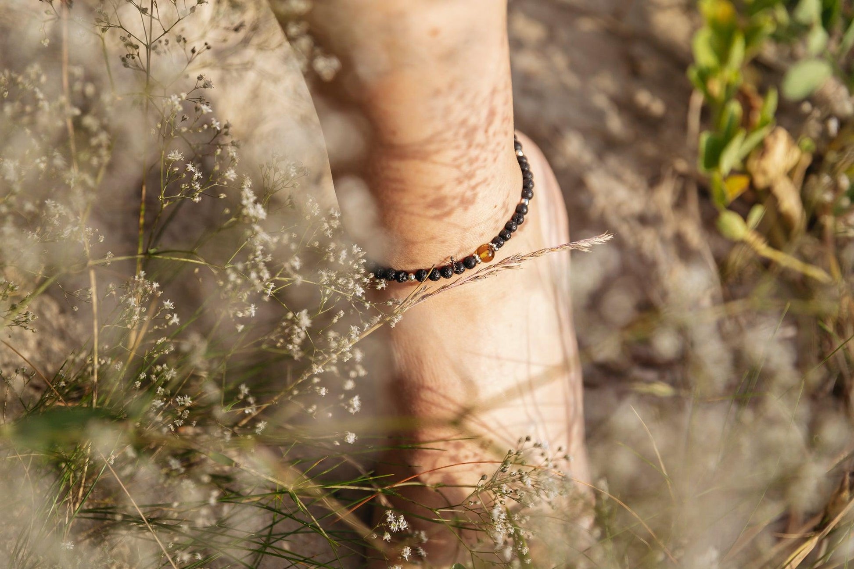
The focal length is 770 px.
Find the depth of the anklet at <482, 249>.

Roughly 12.9 in.

